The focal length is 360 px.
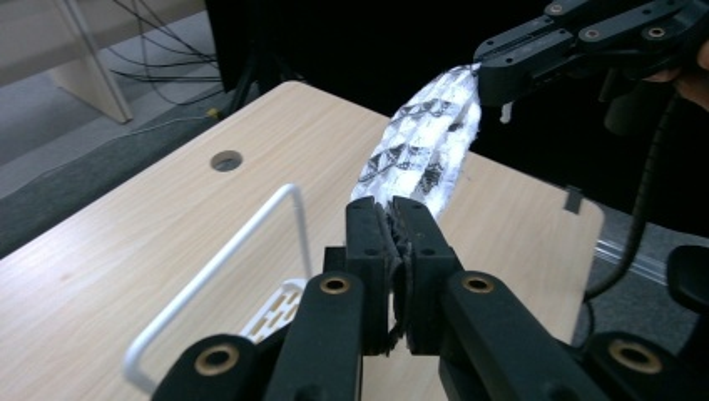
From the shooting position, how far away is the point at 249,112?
649mm

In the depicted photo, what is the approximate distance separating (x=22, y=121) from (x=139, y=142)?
590mm

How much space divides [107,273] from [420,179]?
0.44m

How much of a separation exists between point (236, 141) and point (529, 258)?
467 millimetres

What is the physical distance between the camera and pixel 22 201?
1.32 metres

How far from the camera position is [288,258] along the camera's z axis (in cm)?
44.6

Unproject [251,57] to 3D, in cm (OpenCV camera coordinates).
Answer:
(-41.4, -58.2, 147.9)

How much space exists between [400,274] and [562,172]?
1091 mm

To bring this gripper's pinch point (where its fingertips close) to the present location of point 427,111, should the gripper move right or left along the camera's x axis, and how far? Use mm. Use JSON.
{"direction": "right", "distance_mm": 22}

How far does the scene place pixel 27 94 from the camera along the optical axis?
5.836 ft

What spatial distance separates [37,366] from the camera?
1.157 ft

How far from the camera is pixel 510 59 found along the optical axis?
15.5 cm

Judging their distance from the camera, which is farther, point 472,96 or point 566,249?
point 566,249

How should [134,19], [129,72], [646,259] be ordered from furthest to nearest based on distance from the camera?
1. [129,72]
2. [134,19]
3. [646,259]

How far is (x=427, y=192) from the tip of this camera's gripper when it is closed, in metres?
0.03

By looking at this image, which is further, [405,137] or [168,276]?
[168,276]

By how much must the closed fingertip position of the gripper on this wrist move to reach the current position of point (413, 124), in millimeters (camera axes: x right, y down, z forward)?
(16, -39, 45)

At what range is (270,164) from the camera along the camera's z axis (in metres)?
0.56

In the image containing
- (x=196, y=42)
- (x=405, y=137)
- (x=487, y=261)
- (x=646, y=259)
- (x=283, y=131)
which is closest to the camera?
(x=405, y=137)

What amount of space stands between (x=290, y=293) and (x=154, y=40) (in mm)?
2306

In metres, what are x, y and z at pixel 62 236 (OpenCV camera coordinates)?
(-0.369, 0.047, 0.456)

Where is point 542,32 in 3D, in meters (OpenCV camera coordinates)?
(0.085, -0.075, 0.161)

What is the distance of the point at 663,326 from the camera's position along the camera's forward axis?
3.489ft

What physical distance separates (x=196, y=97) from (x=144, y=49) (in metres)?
0.63

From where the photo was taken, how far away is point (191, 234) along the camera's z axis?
465 mm

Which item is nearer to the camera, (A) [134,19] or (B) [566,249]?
(B) [566,249]

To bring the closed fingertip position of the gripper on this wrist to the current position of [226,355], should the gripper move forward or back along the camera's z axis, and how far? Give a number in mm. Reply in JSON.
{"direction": "back", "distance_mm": 56}
